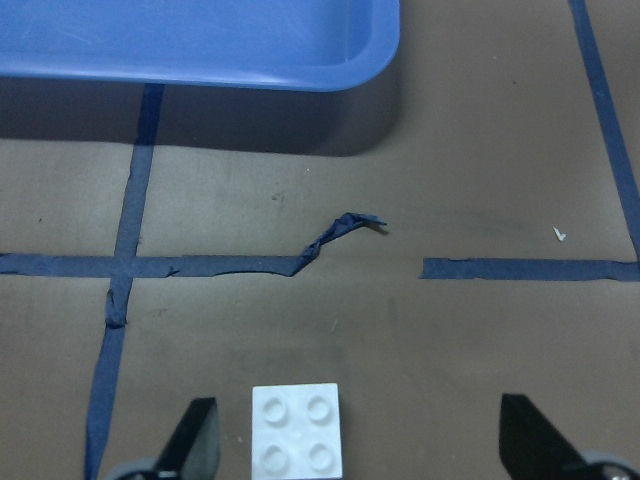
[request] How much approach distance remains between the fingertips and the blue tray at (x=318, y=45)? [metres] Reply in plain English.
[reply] The approach-axis offset between the TCP and the blue tray at (x=318, y=45) is 0.12 m.
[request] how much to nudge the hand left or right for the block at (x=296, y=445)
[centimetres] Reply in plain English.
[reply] Measured sideways from the fingers, the position of the block at (x=296, y=445) is 2 cm to the left.
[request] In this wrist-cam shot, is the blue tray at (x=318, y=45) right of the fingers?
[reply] No.
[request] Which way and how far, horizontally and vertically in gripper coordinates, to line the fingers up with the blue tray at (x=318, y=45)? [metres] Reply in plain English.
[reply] The sideways and vertical offset from the gripper's axis to the blue tray at (x=318, y=45) is 0.01 m to the left and 0.15 m up.
